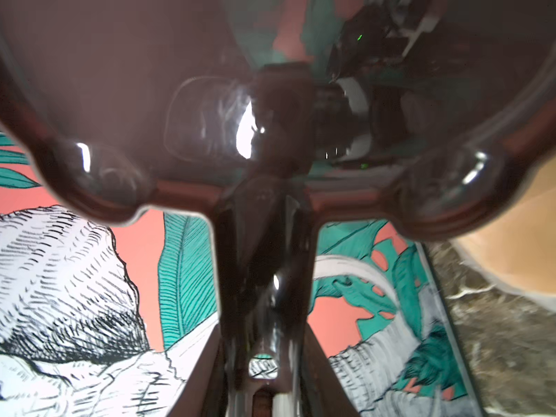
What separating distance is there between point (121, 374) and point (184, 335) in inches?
3.71

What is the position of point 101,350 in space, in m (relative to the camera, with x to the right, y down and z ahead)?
(-0.261, 0.195, 0.332)

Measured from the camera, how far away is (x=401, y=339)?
487mm

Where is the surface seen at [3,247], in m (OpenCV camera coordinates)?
(-0.429, 0.057, 0.337)

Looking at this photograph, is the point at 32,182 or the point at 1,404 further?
the point at 32,182

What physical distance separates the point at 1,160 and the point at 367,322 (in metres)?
0.733

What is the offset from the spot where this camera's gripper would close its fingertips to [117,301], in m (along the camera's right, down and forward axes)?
(-0.250, 0.090, 0.265)

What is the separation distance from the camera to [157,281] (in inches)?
15.30

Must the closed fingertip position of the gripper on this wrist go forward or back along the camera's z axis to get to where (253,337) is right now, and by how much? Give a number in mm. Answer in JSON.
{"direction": "back", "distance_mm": 27}

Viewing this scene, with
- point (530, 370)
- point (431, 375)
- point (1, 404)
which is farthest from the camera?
point (431, 375)

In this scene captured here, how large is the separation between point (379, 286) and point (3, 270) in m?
0.658

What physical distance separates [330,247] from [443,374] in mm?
309

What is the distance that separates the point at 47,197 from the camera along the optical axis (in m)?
0.384

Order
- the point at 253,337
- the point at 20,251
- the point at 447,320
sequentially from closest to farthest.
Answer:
the point at 253,337 → the point at 20,251 → the point at 447,320

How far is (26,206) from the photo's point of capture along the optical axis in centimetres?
36.8

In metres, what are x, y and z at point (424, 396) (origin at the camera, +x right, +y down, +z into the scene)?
(0.270, 0.325, 0.462)

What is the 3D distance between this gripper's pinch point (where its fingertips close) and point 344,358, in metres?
0.420

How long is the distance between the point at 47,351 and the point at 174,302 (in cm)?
17.2

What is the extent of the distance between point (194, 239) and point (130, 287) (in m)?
0.124

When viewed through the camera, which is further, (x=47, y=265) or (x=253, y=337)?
(x=47, y=265)

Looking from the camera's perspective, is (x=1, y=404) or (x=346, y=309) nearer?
(x=1, y=404)

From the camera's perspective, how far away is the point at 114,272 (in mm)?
373

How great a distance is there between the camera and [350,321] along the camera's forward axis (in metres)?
0.468

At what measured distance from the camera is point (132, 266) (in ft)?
1.264

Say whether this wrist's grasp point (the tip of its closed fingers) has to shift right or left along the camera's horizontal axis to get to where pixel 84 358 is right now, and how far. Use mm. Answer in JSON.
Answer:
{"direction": "left", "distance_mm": 272}

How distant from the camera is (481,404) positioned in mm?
437

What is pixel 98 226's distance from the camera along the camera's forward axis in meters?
0.393
